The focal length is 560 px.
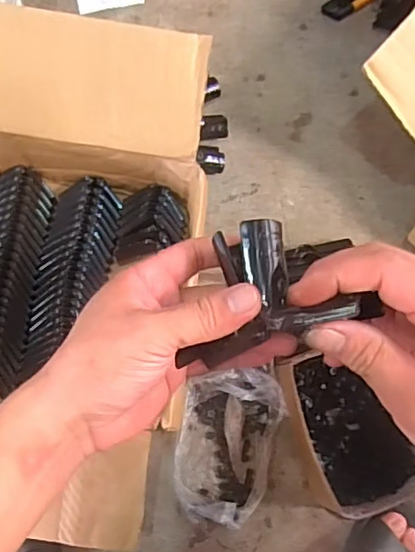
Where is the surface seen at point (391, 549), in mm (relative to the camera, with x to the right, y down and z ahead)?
(220, 328, 653)

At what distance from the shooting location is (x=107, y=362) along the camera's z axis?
0.914ft

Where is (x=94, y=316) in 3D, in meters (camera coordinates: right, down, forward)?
(-0.062, 0.023, 0.300)

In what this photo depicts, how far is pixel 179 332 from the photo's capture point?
295 millimetres

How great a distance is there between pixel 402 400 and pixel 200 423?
47.7 centimetres

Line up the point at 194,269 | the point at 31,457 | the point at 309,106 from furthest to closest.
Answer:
the point at 309,106
the point at 194,269
the point at 31,457

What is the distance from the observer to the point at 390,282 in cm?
27.1

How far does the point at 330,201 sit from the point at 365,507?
0.416m

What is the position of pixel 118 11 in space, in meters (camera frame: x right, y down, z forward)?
(-0.134, -0.390, 0.866)

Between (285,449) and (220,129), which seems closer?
(285,449)

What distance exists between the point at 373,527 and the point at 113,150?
563 mm

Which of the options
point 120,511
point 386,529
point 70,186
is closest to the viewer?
point 120,511

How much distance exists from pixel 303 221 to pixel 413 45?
9.43 inches

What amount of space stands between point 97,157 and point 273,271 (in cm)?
44.1

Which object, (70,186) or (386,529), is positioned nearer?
(386,529)

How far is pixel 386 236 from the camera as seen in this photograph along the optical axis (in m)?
0.814

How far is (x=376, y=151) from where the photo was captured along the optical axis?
0.841 m

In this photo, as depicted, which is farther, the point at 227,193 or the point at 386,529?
the point at 227,193

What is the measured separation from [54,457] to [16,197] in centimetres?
51.9

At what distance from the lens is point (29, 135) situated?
2.163ft

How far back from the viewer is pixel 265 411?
2.370 ft

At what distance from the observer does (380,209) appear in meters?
0.824

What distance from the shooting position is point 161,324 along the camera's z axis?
11.38 inches
